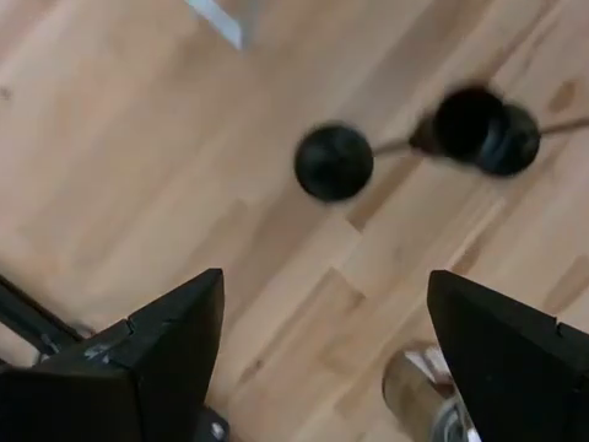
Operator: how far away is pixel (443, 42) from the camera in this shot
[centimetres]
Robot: around 38.0 centimetres
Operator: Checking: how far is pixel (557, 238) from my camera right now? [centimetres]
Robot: around 41.2 centimetres
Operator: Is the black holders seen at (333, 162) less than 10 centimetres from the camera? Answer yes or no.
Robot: no
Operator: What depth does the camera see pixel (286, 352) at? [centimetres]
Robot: around 37.4 centimetres
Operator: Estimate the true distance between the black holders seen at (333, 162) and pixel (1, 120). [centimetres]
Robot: around 28.2 centimetres
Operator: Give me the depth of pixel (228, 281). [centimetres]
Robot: around 36.2 centimetres
